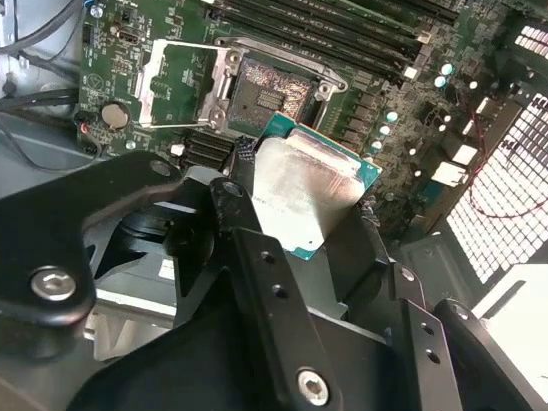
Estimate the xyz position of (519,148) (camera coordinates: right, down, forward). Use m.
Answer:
(0.165, -0.038, 0.267)

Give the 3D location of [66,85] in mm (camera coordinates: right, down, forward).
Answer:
(-169, -98, 322)

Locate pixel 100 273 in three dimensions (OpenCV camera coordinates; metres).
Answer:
(-0.041, 0.016, 0.092)

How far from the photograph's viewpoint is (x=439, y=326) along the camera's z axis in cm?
9.5

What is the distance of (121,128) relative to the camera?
0.322 meters

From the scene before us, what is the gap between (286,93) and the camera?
0.302m

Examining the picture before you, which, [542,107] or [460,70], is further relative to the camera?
[460,70]

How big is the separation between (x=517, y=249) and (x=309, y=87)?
0.586ft

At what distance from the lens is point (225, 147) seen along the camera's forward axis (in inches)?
13.05

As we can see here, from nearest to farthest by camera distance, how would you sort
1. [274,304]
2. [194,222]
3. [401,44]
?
[274,304], [194,222], [401,44]

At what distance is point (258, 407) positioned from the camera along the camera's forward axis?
6.1 centimetres

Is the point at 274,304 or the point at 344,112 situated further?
the point at 344,112

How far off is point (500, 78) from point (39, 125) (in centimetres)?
37.1

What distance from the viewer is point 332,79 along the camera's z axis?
0.297 metres

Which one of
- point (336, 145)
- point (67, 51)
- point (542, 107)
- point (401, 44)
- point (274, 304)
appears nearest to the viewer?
point (274, 304)

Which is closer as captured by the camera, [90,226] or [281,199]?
[90,226]

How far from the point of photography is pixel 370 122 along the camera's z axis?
31.8cm

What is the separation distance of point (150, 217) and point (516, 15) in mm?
293

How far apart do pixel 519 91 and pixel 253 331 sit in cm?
28.9

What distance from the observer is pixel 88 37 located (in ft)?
0.923

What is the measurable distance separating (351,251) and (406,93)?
0.208m

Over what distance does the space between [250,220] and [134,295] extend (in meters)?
0.152

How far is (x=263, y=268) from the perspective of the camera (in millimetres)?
81
